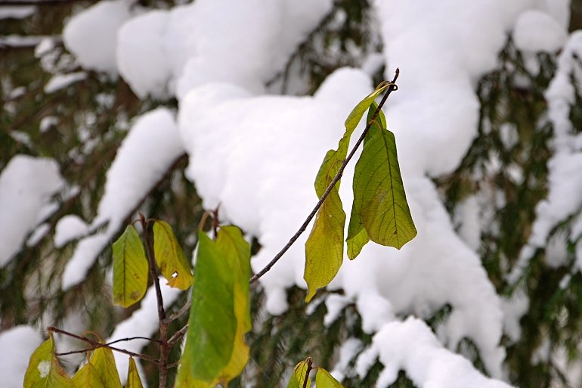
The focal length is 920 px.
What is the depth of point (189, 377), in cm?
36.3
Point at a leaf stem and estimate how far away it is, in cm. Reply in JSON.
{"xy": [330, 184], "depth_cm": 41.1}
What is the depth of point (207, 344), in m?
0.358
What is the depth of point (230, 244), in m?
0.368
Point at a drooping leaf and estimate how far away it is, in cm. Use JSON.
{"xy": [332, 209], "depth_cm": 42.1}
